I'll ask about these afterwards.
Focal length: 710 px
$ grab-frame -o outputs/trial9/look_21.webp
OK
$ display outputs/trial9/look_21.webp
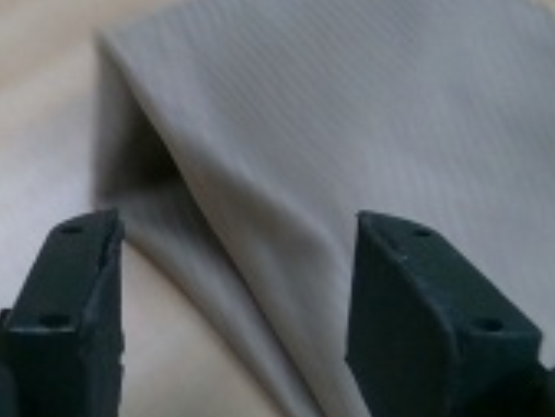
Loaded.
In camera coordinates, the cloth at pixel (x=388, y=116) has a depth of seventeen centimetres.
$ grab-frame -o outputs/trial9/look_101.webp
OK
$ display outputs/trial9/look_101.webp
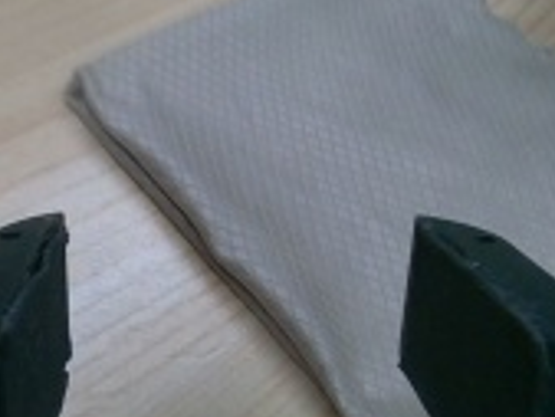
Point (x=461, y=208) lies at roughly eighteen centimetres from the camera.
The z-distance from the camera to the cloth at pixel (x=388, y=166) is nineteen centimetres.
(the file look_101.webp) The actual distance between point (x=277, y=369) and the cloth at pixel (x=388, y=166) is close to six centimetres.
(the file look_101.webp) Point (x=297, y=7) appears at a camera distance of twenty-one centimetres.
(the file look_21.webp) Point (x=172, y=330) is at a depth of fourteen centimetres.
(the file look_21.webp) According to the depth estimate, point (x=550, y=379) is seven centimetres from the camera.
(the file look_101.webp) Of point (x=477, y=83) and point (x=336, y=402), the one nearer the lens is point (x=336, y=402).
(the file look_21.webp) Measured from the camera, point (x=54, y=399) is seven centimetres away.
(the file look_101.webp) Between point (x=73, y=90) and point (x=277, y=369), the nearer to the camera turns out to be point (x=277, y=369).
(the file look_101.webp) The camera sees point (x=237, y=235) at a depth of sixteen centimetres.
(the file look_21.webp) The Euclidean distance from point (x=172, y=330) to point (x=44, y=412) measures seven centimetres.
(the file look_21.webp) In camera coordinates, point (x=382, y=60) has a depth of eighteen centimetres.
